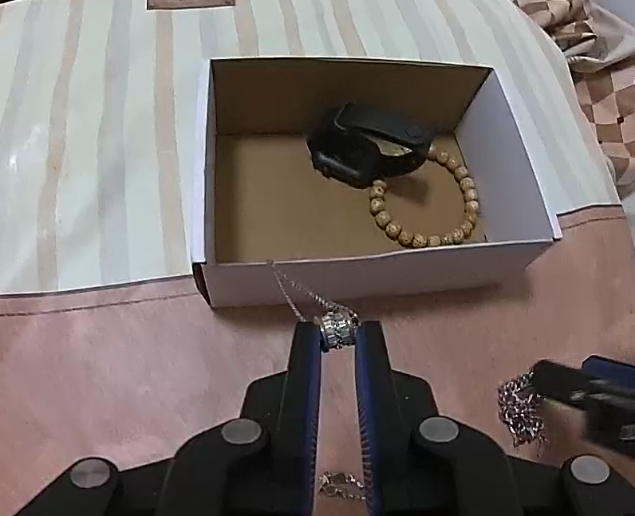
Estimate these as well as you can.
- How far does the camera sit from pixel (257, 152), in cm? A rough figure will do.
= 31
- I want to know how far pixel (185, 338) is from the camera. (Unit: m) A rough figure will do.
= 0.26
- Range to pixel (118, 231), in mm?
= 278
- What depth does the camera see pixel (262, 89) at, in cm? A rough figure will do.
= 27
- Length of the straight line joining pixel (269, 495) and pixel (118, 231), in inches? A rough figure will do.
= 10
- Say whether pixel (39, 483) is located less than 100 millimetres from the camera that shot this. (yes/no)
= no
